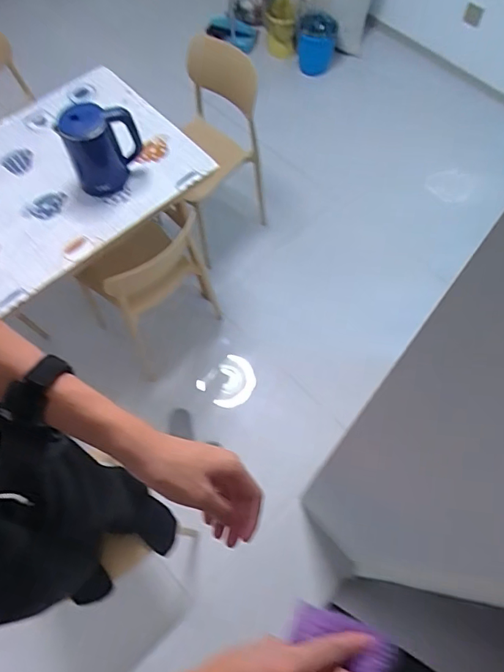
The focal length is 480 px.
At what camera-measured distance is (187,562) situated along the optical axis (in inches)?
65.82

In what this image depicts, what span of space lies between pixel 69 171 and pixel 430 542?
1289mm

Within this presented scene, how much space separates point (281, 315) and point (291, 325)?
6.2cm

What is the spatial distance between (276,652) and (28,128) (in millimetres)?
1615

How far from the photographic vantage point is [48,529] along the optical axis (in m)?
0.694

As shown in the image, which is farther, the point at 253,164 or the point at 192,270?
the point at 253,164

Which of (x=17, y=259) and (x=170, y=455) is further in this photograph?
(x=17, y=259)

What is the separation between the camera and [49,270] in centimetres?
128.4

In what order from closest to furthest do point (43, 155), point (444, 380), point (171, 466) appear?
point (171, 466)
point (444, 380)
point (43, 155)

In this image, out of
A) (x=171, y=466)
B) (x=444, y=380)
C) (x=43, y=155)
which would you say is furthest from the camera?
(x=43, y=155)

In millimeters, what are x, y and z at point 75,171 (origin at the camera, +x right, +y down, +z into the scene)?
(-498, -465, 1362)

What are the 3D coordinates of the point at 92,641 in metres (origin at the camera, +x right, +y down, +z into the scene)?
(-0.506, 0.966, 1.527)

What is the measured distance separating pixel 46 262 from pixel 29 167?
34.9 centimetres

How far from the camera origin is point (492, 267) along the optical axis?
46.4 centimetres

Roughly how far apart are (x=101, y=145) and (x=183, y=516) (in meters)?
1.131

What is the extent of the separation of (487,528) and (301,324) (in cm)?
156.0

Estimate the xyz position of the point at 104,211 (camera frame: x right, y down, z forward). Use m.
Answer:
(-0.414, -0.350, 1.358)

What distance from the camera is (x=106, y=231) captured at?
1.334 m

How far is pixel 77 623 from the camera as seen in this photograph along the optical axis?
5.111 ft

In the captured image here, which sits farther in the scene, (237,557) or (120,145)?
(237,557)

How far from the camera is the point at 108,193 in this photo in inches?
53.81

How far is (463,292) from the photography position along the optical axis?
511mm

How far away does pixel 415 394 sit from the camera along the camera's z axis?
2.048 feet
